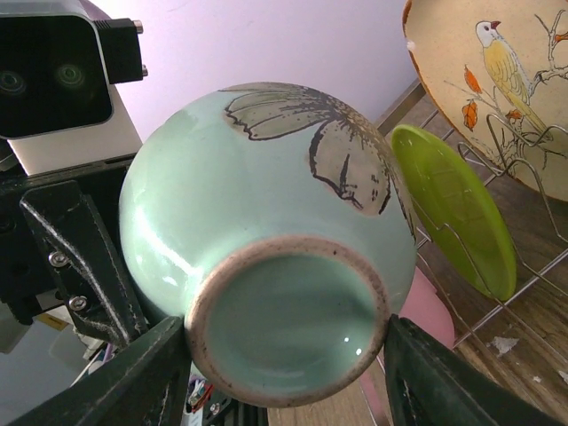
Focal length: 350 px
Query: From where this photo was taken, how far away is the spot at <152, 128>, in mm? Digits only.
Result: 699
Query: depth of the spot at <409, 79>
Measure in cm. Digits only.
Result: 71.9
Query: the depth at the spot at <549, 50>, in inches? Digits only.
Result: 7.7
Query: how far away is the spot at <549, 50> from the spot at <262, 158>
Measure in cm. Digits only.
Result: 20.8
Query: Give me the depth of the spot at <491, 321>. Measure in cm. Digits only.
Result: 27.2
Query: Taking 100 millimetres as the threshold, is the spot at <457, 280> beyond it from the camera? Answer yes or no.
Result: yes
